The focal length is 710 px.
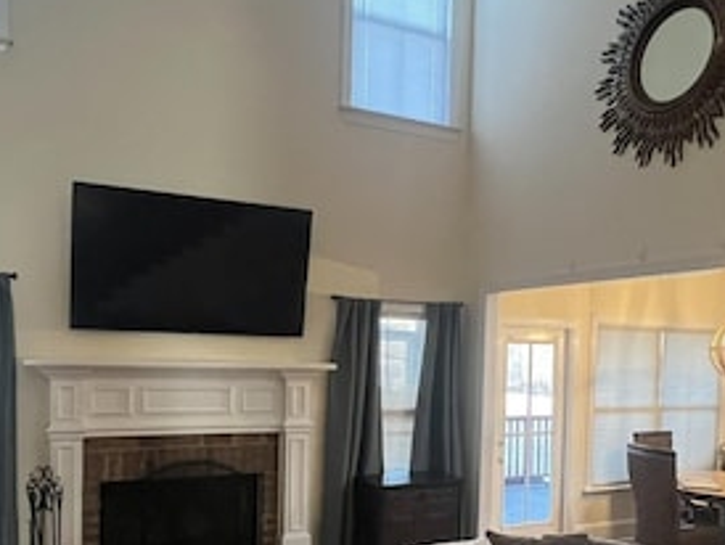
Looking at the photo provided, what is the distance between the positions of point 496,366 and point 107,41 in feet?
11.3

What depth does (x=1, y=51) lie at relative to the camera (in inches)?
169

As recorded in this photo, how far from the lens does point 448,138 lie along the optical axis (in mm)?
5683

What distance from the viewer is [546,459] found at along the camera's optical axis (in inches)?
254

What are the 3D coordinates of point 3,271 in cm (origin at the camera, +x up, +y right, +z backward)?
(-3, -209, -413)

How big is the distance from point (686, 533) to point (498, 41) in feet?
12.4

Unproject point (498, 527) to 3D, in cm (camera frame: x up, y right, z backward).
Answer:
(-217, 114, -565)

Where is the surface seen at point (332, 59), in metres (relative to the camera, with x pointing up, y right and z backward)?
(1.44, -0.22, -5.30)

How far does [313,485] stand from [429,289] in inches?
67.9

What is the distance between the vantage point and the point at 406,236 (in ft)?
17.8

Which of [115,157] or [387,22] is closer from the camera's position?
[115,157]

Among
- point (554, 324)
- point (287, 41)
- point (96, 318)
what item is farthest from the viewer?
point (554, 324)

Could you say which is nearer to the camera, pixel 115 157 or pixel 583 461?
pixel 115 157

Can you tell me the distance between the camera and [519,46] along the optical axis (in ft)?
17.4

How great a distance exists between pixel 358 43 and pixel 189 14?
4.13 ft

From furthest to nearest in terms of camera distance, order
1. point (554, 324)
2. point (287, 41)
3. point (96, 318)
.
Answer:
point (554, 324) → point (287, 41) → point (96, 318)

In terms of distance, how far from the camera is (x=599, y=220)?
447 cm

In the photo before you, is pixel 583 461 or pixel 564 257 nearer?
pixel 564 257

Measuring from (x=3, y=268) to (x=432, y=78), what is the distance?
11.2 ft

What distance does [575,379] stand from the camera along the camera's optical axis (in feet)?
21.1

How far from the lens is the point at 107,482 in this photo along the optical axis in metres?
4.23

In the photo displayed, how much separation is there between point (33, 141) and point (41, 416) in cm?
163

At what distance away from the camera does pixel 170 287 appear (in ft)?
14.7
